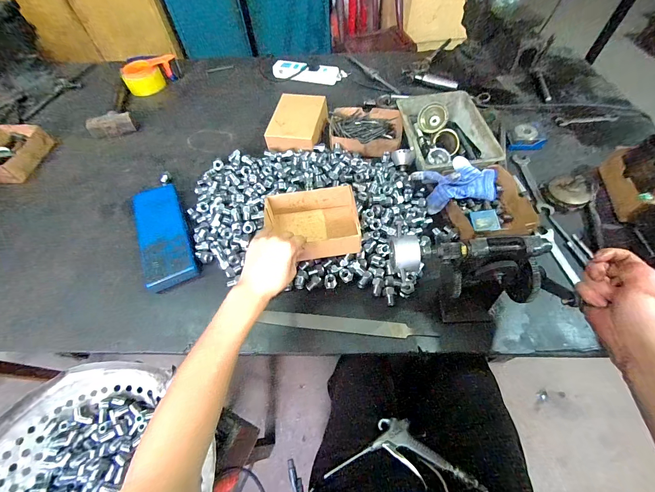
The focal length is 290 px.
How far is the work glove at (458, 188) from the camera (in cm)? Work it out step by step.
Edges: (410, 175), (496, 196)
Physical size: about 17.5 cm
Size in the image = sqrt((496 - 410)^2 + (196 - 175)^2) = 89 px
Distance from the camera = focal length * physical size / size in the image = 290 * 17.5 / 89 = 57.0 cm
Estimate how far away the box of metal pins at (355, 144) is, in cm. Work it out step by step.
Edges: (329, 132), (402, 132)
Physical size: about 18.0 cm
Size in the image = 402 - 329 = 73 px
Distance from the camera = focal length * physical size / size in the image = 290 * 18.0 / 73 = 71.5 cm
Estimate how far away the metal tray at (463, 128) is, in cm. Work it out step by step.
Edges: (396, 101), (505, 161)
Physical size: about 29.0 cm
Size in the image = sqrt((505 - 396)^2 + (161 - 101)^2) = 124 px
Distance from the camera = focal length * physical size / size in the image = 290 * 29.0 / 124 = 67.8 cm
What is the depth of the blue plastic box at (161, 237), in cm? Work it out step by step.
Edges: (149, 189), (174, 286)
Physical size: about 19.7 cm
Size in the image = sqrt((174 - 149)^2 + (286 - 189)^2) = 100 px
Distance from the camera = focal length * physical size / size in the image = 290 * 19.7 / 100 = 57.1 cm
